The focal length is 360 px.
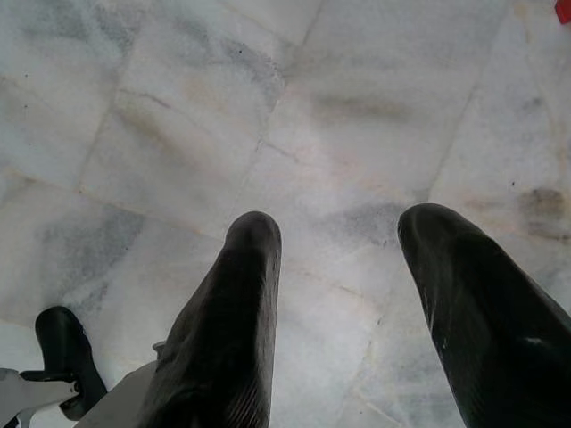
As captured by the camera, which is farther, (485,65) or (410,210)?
(485,65)

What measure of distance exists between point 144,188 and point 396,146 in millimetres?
471

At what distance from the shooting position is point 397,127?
2.201 feet

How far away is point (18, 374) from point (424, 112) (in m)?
0.753

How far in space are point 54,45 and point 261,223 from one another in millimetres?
761

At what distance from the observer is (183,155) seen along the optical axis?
0.650 metres

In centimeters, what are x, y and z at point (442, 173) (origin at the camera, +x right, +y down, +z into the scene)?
(29.8, -6.9, 67.1)

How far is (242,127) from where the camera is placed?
0.657 metres

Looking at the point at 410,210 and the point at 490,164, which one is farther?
the point at 490,164

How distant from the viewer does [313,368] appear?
64.6cm

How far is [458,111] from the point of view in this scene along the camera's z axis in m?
0.678

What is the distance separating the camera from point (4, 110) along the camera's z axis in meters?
0.647

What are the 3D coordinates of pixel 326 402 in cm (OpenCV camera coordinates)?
(7.6, 34.9, 64.4)

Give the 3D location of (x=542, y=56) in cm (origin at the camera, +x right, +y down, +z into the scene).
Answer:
(49.7, -29.6, 68.8)

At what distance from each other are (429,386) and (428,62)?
0.604m

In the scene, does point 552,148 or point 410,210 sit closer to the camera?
point 410,210

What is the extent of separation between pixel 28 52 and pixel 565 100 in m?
1.012

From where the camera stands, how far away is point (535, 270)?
26.26 inches

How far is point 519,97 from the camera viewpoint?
2.242ft

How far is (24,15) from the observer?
0.657 metres

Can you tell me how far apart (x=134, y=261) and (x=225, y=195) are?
0.200 meters
